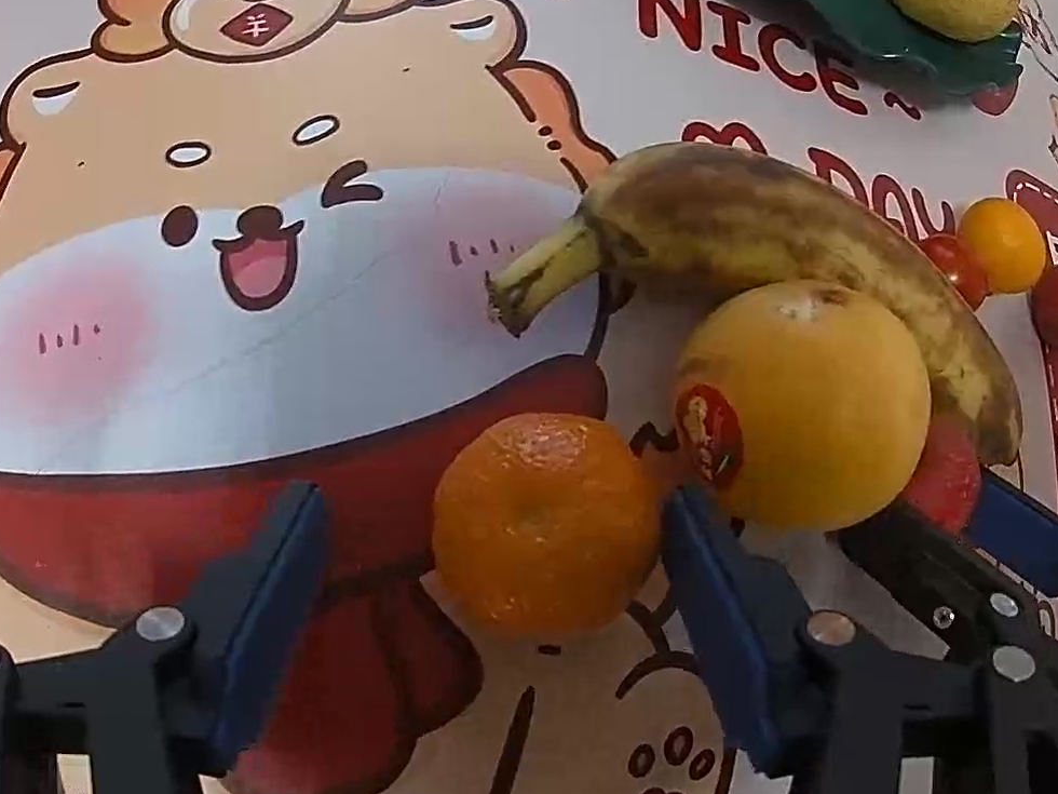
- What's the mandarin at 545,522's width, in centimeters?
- 3.9 cm
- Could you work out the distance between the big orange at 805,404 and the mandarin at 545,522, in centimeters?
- 5.1 cm
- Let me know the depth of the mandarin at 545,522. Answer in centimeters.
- 10.2 cm
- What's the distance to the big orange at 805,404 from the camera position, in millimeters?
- 108 mm
